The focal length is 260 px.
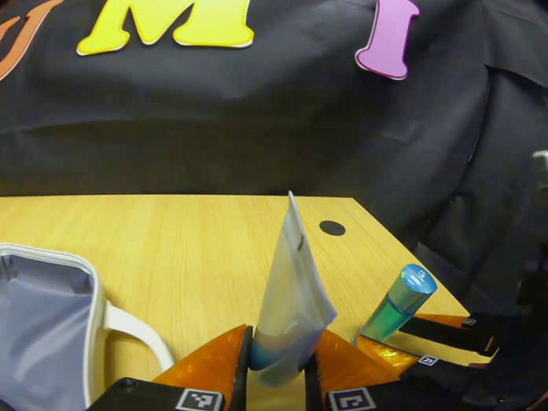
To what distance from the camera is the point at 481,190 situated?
0.60m

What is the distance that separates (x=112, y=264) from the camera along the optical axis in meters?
0.30

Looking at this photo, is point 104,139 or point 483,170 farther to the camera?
point 483,170

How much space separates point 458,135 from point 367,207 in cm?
41.3

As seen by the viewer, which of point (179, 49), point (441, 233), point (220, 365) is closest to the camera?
point (220, 365)

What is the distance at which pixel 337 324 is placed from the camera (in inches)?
10.98

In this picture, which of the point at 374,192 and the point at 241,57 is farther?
the point at 374,192

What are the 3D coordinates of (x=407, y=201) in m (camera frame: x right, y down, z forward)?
(0.410, -0.018, 0.690)

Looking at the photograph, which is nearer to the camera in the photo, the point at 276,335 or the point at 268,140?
the point at 276,335

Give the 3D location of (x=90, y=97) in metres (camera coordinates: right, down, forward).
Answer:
(-0.346, -0.237, 0.329)

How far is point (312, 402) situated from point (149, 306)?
10.34 inches

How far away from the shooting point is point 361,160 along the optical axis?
1.888 ft

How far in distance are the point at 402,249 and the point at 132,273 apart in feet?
1.61

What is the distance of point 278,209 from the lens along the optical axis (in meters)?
0.53

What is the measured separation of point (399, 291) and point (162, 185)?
1.565 feet

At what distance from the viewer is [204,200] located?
0.50 m

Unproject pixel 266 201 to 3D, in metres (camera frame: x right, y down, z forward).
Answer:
(-0.016, -0.010, 0.548)

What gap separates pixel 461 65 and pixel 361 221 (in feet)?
2.02

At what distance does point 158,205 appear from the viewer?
1.493ft

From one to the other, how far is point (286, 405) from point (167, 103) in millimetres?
532

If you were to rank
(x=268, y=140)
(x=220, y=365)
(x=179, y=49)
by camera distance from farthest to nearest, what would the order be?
(x=268, y=140), (x=179, y=49), (x=220, y=365)

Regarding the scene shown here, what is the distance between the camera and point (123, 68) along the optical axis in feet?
1.07

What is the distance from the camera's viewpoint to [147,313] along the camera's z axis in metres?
0.24
